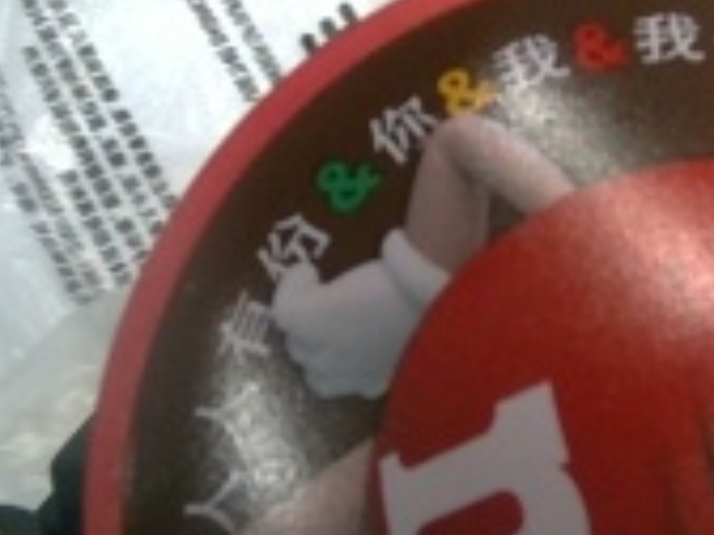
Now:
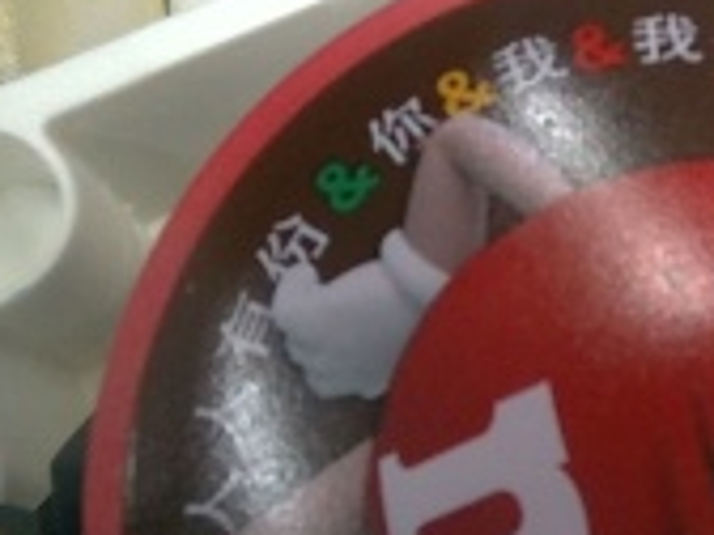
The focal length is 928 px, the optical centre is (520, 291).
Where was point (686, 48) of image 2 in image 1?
moved
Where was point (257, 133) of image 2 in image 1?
on the gripper
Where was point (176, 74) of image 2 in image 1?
out of view
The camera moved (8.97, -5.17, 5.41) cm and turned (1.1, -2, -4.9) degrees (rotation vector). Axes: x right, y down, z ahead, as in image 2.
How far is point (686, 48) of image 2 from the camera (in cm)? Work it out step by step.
Match in image 1: it moved, so can't triangulate
Depth ≈ 7.3 cm
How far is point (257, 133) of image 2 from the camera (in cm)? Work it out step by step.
Match in image 1: it moves with the camera, so can't triangulate
Depth ≈ 6.8 cm
